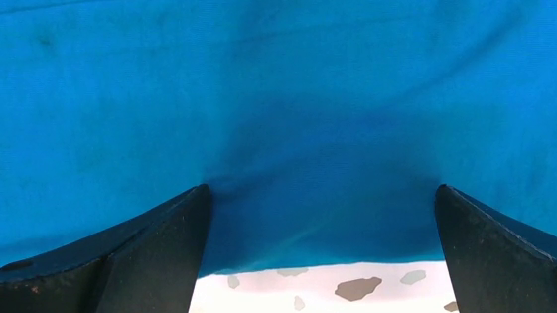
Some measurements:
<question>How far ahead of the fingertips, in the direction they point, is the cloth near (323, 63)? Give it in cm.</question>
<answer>3.0 centimeters</answer>
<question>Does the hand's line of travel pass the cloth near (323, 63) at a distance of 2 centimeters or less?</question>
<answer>no</answer>
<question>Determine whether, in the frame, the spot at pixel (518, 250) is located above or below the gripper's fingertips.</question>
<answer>below</answer>
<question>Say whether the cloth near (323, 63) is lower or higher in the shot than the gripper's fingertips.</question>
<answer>higher</answer>
